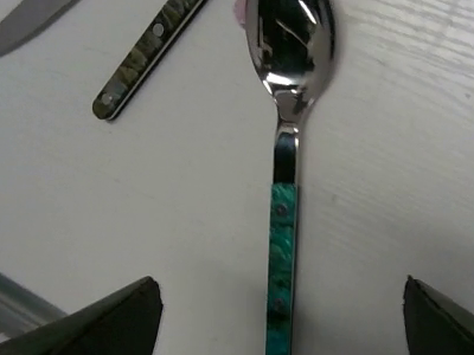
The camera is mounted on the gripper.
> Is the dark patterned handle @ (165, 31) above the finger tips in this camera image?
Yes.
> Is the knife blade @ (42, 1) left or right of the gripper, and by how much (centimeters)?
Left 13.4cm.
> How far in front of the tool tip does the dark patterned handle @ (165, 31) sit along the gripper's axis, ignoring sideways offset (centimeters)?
About 13.5cm.
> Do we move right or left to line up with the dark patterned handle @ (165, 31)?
Left.
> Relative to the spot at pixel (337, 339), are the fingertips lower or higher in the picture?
Higher.
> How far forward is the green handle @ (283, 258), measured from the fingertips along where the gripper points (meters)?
About 0.051m.
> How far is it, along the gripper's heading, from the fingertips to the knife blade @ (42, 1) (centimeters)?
About 17.2cm.
